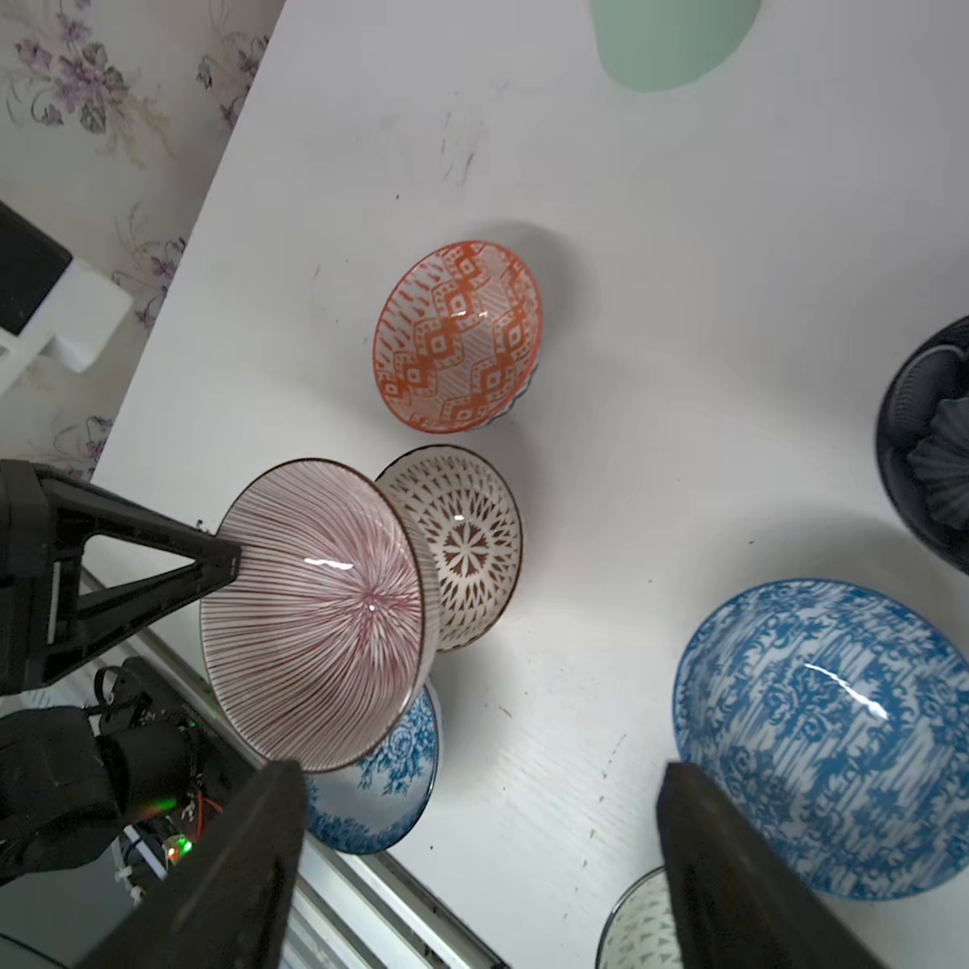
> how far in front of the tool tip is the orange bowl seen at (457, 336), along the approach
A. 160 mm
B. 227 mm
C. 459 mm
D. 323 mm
D
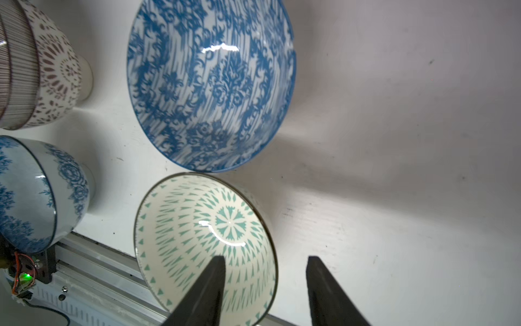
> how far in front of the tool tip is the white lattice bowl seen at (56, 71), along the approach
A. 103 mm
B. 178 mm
A
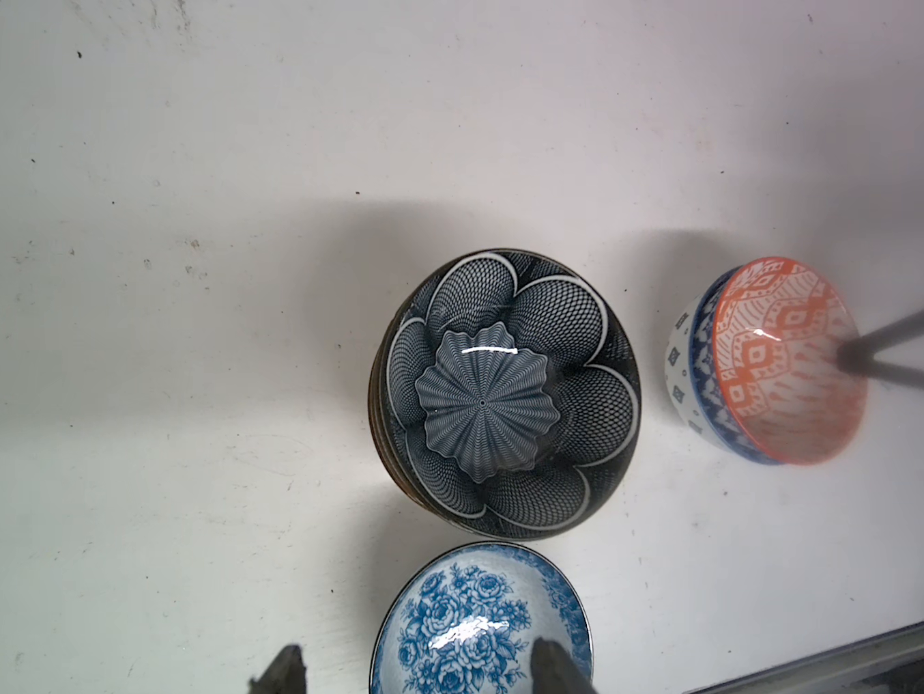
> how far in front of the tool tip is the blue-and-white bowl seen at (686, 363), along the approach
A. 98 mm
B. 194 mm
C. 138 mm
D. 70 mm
B
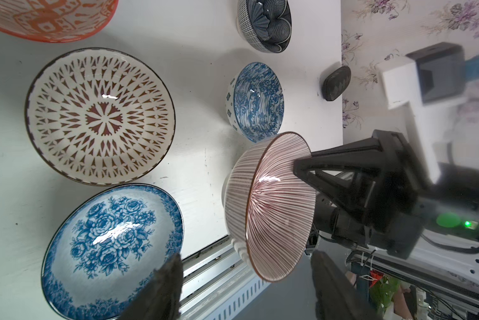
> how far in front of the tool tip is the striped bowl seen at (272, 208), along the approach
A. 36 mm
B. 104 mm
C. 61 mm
B
